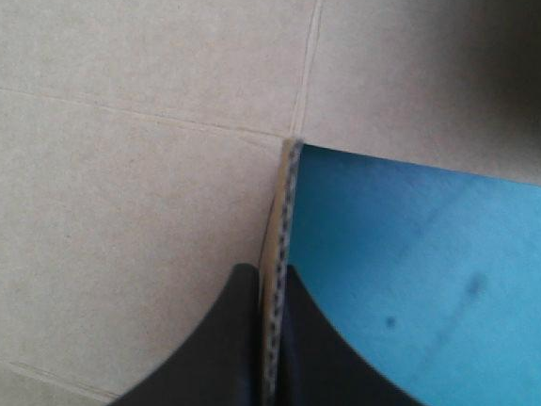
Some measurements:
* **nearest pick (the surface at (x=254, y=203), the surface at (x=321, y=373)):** surface at (x=321, y=373)
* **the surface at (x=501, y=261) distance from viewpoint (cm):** 20
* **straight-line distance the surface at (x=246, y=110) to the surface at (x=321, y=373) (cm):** 14
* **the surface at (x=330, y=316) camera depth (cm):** 21
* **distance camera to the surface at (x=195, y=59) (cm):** 20
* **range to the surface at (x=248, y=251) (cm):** 21
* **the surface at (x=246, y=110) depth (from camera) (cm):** 20
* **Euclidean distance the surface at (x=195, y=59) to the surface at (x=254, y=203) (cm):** 7
